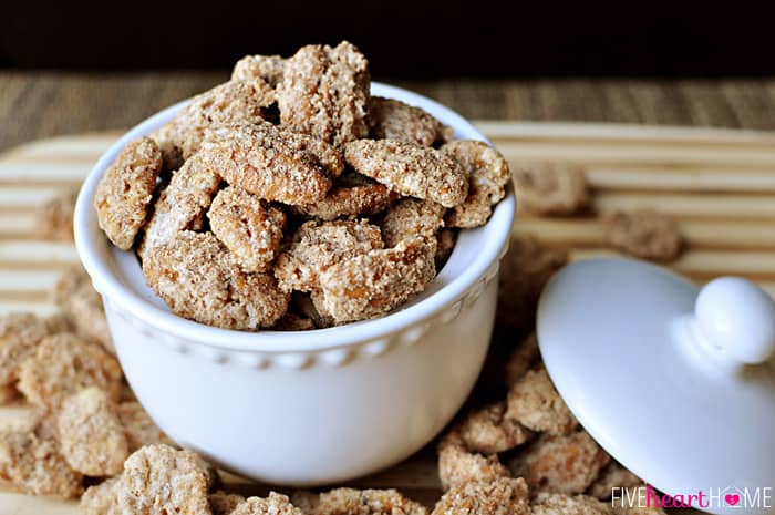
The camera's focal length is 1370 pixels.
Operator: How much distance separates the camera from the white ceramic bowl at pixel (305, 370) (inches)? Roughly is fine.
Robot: It's roughly 13 in from the lens.
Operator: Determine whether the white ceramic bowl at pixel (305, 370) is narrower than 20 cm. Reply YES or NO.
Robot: YES
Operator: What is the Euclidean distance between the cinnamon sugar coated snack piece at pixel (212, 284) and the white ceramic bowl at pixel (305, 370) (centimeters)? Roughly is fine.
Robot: I get 3 cm.
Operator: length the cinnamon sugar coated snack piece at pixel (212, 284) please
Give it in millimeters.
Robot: I'd say 37 mm.
